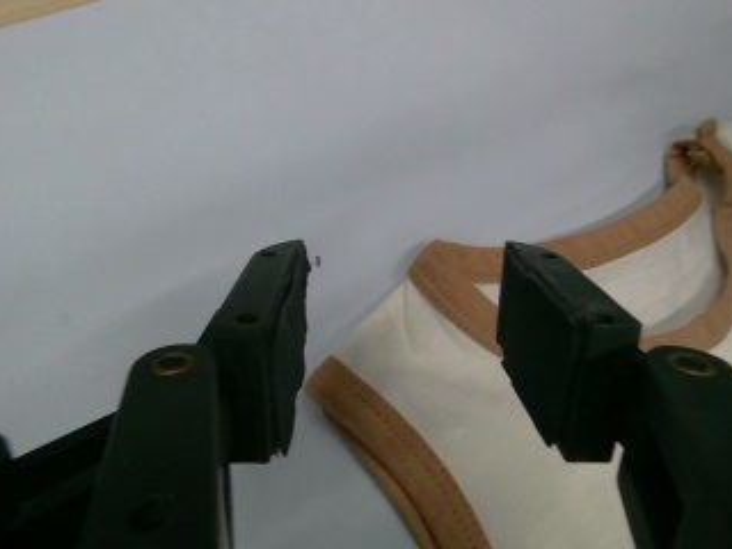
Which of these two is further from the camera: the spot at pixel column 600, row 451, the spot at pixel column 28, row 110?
spot at pixel column 28, row 110

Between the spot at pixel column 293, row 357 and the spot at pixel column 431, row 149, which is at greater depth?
spot at pixel column 431, row 149

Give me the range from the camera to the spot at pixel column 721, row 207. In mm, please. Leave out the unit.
172

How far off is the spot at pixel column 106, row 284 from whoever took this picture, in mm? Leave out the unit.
140

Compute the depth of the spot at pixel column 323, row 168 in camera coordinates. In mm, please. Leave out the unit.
162

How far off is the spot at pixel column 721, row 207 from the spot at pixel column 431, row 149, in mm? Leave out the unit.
105

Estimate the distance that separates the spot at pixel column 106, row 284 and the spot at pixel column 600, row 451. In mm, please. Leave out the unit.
129

